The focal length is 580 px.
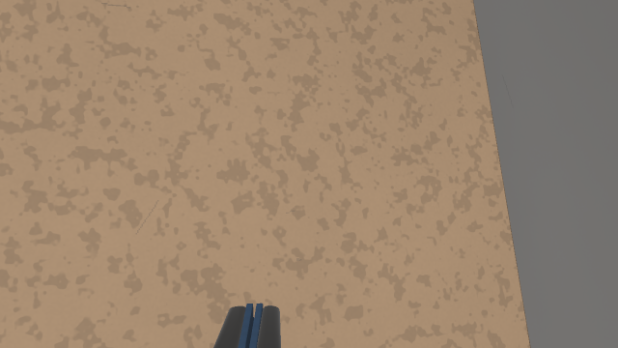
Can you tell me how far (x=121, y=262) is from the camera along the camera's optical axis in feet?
0.373

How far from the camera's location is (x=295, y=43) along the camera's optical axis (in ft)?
0.447

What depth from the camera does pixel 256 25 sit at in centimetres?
13.4

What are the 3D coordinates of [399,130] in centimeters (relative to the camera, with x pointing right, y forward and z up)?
(2.2, 13.9, 1.0)

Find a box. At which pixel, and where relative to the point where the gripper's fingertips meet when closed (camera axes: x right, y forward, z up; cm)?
(251,175), offset (-0.2, 1.6, 2.7)

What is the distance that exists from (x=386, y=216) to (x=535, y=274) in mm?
72

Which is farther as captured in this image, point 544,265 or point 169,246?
point 544,265

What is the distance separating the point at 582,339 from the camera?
7.01 inches

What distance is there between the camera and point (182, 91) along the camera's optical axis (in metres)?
0.125

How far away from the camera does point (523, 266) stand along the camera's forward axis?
6.98 inches

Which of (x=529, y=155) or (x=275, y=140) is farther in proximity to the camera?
(x=529, y=155)

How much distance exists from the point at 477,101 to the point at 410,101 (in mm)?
19

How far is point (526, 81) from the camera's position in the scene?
19.4 centimetres

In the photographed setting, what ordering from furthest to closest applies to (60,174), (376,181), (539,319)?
(539,319) → (376,181) → (60,174)

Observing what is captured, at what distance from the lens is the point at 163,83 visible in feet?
0.408

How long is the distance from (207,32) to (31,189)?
0.164 ft

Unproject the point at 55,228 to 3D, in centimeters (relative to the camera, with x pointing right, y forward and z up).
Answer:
(-4.9, 11.2, -1.1)
